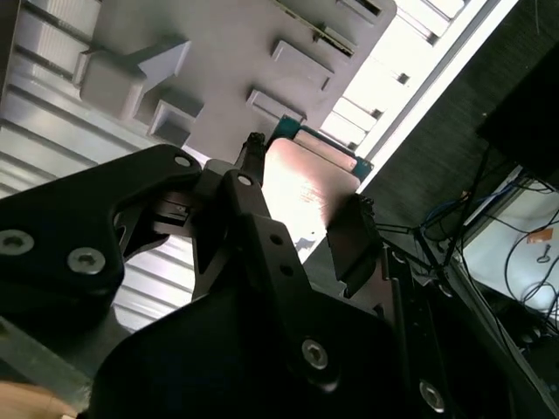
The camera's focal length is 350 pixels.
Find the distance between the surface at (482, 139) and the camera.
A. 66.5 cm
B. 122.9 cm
B. 122.9 cm
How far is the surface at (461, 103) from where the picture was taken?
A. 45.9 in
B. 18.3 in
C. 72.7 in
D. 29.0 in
A. 45.9 in
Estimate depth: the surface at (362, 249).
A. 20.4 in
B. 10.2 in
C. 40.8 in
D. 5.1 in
D. 5.1 in
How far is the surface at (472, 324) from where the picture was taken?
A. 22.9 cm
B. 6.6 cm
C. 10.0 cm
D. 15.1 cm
C. 10.0 cm
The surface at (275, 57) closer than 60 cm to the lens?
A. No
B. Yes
B. Yes
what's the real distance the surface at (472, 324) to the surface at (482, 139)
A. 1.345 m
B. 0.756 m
A. 1.345 m
